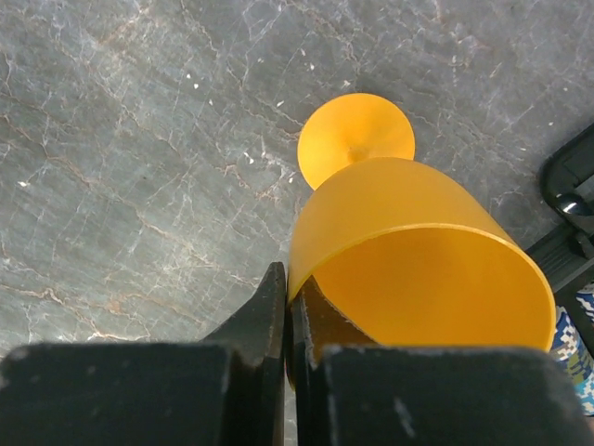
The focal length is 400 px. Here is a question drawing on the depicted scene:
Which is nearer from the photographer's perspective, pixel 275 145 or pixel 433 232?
pixel 433 232

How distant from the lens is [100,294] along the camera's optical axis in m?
0.295

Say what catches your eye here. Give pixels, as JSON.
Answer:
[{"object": "glass", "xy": [408, 251]}]

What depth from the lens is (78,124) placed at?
25.6cm

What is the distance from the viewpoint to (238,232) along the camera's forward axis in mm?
296

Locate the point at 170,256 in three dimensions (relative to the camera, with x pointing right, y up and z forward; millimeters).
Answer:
(-93, -25, 295)

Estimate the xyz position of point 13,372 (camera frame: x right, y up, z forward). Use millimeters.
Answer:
(-24, -12, 33)

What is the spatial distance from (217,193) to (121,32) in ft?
0.381

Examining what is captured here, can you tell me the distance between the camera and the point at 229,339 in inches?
3.12

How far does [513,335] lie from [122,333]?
0.910ft

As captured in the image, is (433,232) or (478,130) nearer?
(433,232)

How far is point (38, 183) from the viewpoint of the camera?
264 mm

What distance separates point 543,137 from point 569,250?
3.50 inches

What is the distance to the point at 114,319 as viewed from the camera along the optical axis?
0.996ft

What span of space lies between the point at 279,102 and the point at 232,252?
11.3cm

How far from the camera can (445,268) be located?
15.8 centimetres

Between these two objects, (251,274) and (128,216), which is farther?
(251,274)

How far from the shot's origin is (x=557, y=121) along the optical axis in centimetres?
30.7
